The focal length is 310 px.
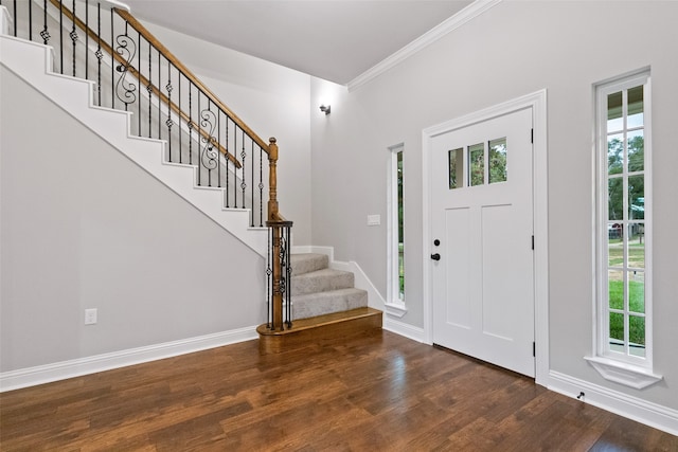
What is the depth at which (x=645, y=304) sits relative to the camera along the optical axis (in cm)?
189

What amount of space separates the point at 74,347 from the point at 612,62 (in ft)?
14.4

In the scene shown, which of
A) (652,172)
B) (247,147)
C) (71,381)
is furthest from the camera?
(247,147)

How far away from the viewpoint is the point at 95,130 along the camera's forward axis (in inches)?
101

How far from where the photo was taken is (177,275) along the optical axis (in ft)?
9.62

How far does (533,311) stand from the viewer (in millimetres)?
2379

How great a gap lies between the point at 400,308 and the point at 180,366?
86.6 inches

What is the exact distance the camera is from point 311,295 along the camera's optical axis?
11.9ft

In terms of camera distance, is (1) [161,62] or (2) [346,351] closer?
(2) [346,351]

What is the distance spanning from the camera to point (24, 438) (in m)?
1.73

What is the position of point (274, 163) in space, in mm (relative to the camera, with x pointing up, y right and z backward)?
(684, -701, -3424)

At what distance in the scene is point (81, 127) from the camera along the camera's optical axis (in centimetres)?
252

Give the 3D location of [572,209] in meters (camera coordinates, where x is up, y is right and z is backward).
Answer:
(0.12, 1.62, -2.16)

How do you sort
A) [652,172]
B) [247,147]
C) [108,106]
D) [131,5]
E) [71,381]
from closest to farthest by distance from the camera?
[652,172] < [71,381] < [131,5] < [108,106] < [247,147]

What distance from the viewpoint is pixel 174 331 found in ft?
9.56

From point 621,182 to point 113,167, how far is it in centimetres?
380

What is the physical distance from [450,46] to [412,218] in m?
1.69

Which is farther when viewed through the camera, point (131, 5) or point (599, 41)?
point (131, 5)

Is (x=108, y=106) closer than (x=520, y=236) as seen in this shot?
No

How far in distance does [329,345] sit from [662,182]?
9.07ft

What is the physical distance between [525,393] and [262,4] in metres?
3.75

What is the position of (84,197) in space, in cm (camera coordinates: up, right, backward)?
(23, -207, -254)

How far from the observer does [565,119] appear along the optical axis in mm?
2199
